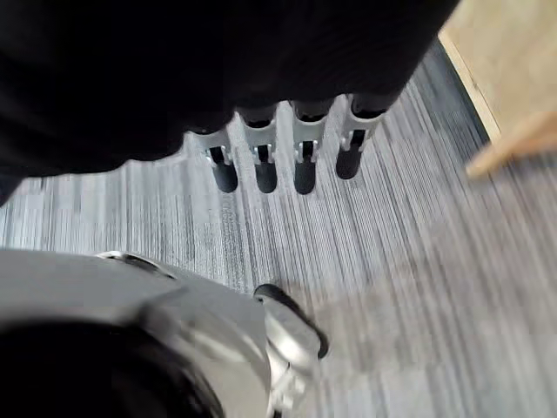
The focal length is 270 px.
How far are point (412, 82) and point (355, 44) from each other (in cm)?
70.8

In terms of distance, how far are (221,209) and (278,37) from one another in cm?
57.3

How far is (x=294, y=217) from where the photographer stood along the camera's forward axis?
23.78 inches

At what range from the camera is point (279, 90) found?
0.241 ft

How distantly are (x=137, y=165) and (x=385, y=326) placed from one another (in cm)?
66.3

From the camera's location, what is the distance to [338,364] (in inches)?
21.02

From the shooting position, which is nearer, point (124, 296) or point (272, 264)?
point (124, 296)

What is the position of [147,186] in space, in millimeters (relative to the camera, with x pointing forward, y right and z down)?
(666, -285, -86)

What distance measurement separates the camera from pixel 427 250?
560mm

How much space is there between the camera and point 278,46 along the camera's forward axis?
63 millimetres

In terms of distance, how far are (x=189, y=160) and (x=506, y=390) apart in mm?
789

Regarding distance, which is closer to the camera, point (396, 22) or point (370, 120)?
point (396, 22)

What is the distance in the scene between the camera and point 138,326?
0.397ft

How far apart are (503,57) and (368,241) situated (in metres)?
0.382

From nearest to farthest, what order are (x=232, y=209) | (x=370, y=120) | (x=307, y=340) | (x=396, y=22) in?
(x=396, y=22), (x=370, y=120), (x=307, y=340), (x=232, y=209)

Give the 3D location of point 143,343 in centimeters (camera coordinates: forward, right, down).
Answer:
(11.9, -5.2, 5.2)

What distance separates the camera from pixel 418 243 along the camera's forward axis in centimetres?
56.5

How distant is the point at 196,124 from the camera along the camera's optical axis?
69 mm

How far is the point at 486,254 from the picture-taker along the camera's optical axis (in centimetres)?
54.3

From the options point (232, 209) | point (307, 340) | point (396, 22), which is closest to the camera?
point (396, 22)

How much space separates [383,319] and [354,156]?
0.484 metres

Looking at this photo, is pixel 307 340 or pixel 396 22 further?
pixel 307 340

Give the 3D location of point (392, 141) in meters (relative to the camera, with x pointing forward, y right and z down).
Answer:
(0.619, 0.284, -0.181)
